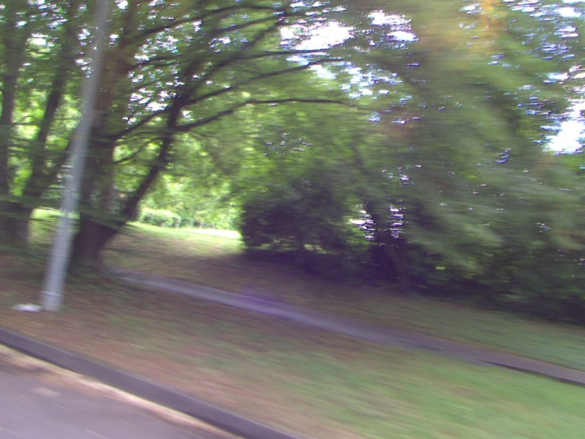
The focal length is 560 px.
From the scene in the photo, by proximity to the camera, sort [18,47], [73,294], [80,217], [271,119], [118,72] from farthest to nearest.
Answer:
[271,119]
[18,47]
[118,72]
[80,217]
[73,294]

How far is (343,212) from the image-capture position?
16329 mm

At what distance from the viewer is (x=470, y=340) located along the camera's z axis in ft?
33.8

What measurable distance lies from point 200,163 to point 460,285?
10875 mm

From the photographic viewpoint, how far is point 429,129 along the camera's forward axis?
267 inches

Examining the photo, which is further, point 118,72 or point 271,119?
point 271,119

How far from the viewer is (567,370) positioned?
883cm

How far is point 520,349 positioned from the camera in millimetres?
9924

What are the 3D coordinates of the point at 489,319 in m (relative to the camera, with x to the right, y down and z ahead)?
(4.42, 2.15, 12.42)

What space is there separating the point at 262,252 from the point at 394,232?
13.8 ft

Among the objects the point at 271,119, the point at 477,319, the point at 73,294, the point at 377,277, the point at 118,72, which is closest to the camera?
the point at 73,294

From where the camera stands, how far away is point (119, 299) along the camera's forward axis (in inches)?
299

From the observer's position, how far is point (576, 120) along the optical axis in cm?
766

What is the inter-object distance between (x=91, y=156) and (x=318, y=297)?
6651mm

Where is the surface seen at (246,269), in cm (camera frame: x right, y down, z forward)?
(-131, 140, 1615)

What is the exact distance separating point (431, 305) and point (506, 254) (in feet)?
12.8

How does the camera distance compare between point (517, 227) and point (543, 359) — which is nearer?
point (517, 227)

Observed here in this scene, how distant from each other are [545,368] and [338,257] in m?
8.92

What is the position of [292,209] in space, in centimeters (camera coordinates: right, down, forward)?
(0, -29, 1645)

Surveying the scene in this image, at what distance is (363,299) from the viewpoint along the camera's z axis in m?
13.6

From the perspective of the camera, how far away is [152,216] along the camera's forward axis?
154ft

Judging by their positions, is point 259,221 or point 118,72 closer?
point 118,72

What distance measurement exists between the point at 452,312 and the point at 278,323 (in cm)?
574
